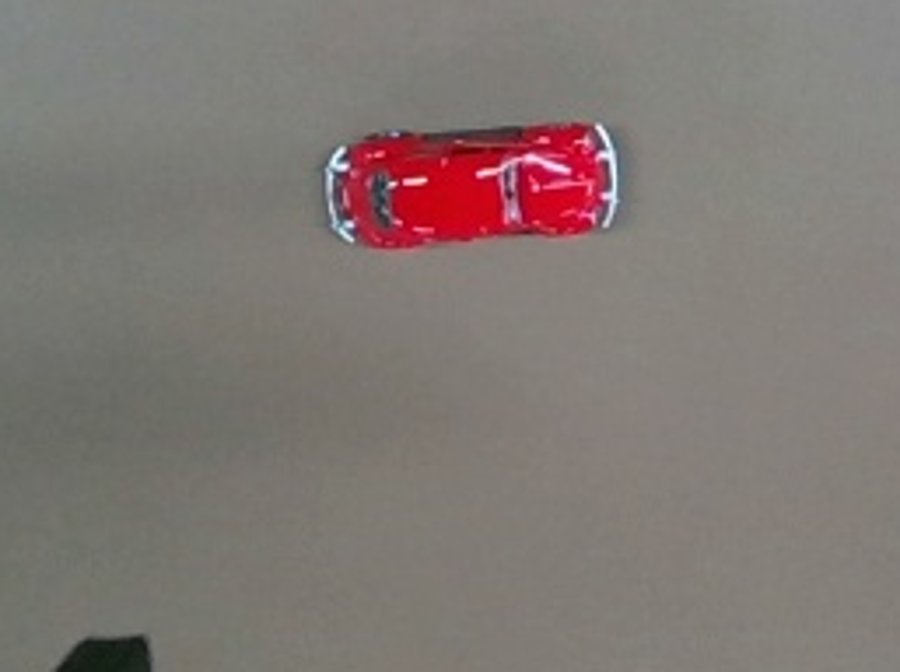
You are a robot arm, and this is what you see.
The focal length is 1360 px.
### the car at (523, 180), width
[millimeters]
43 mm

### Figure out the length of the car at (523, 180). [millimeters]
118 mm

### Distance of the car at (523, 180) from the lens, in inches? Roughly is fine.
21 in

